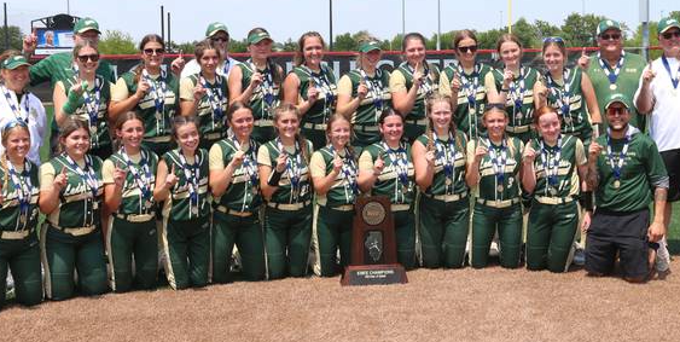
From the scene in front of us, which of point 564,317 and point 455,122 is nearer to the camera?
point 564,317

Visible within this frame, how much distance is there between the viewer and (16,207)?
5242 mm

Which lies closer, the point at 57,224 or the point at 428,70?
the point at 57,224

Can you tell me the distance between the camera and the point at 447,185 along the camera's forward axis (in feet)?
20.1

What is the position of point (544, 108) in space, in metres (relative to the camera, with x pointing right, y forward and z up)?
(1.51, 6.14, 0.47)

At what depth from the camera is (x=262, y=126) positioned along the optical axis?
251 inches

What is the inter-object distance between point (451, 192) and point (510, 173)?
17.9 inches

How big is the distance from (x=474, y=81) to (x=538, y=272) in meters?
1.53

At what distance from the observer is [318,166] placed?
597 centimetres

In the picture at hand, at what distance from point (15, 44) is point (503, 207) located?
3950 centimetres

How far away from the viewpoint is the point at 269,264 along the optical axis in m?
6.04

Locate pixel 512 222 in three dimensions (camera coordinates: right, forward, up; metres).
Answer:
(1.28, 6.15, -0.38)

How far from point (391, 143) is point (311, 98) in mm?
723

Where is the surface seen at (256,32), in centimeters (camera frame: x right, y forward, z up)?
(-64, 640, 107)

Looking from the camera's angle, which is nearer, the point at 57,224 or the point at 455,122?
the point at 57,224

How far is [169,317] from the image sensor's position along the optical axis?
16.9 feet

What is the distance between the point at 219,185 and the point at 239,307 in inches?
35.1

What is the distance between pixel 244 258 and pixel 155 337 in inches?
52.1

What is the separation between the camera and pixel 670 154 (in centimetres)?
630

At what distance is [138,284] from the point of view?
19.4 feet

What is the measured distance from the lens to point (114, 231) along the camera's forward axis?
18.5 feet
